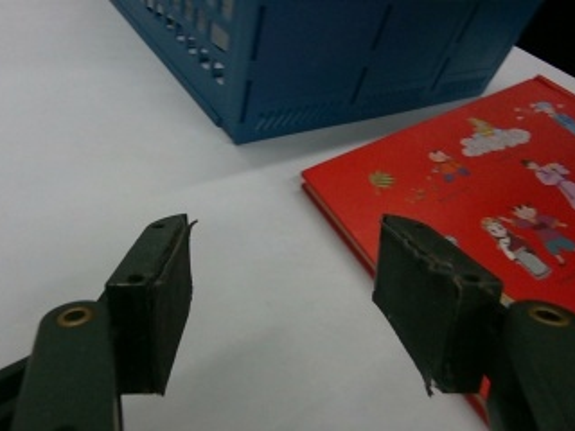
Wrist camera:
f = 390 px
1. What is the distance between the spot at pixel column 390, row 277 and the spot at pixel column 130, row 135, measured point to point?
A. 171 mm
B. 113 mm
A. 171 mm
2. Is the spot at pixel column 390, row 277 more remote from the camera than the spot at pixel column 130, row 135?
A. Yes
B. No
B. No
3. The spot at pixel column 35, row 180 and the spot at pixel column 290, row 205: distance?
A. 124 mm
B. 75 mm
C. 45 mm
A. 124 mm
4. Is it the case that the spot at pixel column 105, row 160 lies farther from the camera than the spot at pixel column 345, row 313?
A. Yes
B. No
A. Yes
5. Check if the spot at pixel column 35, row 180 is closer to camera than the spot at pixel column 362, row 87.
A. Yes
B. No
A. Yes
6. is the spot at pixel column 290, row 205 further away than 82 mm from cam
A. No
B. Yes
B. Yes
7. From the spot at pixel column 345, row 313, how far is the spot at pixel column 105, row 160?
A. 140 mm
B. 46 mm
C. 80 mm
A. 140 mm
